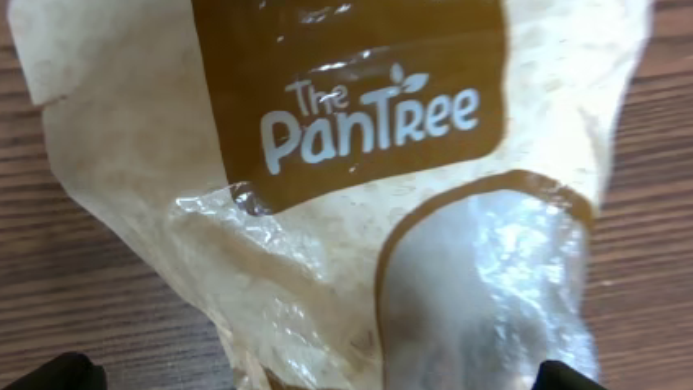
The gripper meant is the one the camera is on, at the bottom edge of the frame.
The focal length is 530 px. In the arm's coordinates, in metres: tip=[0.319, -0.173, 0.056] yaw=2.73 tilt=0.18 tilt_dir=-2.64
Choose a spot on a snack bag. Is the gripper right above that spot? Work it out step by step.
Snack bag: at (361, 212)
Going straight down, the gripper lands at: (295, 305)
Gap right in the picture ≈ 0.016 m
Gap up in the picture ≈ 0.020 m
Picture right, in the arm's axes = (cos(yaw), sin(yaw)) = (cos(2.73), sin(2.73)) = (-0.916, 0.400)
Picture up, in the arm's axes = (-sin(yaw), cos(yaw)) = (-0.400, -0.916)
Move = gap right × picture right + gap up × picture up = 0.016 × (-0.916, 0.400) + 0.020 × (-0.400, -0.916) = (-0.023, -0.012) m
Goal = tip + move = (0.319, -0.173) + (-0.023, -0.012) = (0.296, -0.185) m
Length of the move = √((-0.023)² + (-0.012)²) = 0.026 m
Lined up (within 0.02 m)? 0.026 ≥ 0.02, so no
